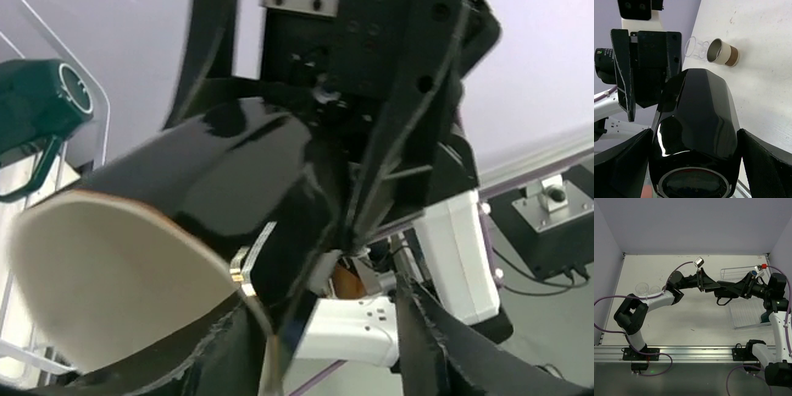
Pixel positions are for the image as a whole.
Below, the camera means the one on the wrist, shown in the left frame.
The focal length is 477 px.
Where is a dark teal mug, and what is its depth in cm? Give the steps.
Pixel: (18, 109)
Edges: (25, 58), (25, 196)
Size in the image = 196 - 58 = 138 px
True size: about 11.7 cm
Distance from the camera = focal length * true size / size in the image = 477 * 11.7 / 138 = 40.4 cm
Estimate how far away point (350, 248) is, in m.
0.17
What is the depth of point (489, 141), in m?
0.76
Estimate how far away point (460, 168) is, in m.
0.33
